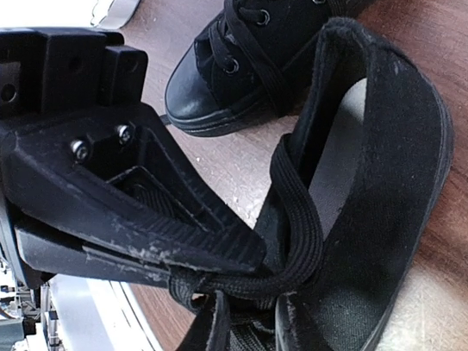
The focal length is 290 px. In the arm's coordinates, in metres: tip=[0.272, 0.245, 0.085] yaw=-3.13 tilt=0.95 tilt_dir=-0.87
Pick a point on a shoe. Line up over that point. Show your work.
Shoe: at (241, 75)
Spot straight below the gripper: (251, 298)
Gap right in the image ≈ -0.031 m
Gap up in the image ≈ 0.106 m
Image right, in the arm's axes = (cos(yaw), sin(yaw)) = (cos(-3.13), sin(-3.13)) = (-1.000, -0.012)
Image up, in the arm's axes = (-sin(yaw), cos(yaw)) = (0.012, -1.000)
Move = gap right * image right + gap up * image up = -0.031 * (-1.000, -0.012) + 0.106 * (0.012, -1.000) = (0.032, -0.106) m
Target = tip + move = (0.272, 0.245) + (0.032, -0.106) = (0.304, 0.139) m
Distance to move = sqrt(0.032^2 + (-0.106)^2) = 0.111 m
Lined up before moving (within 0.02 m)? 0.111 >= 0.02, so no
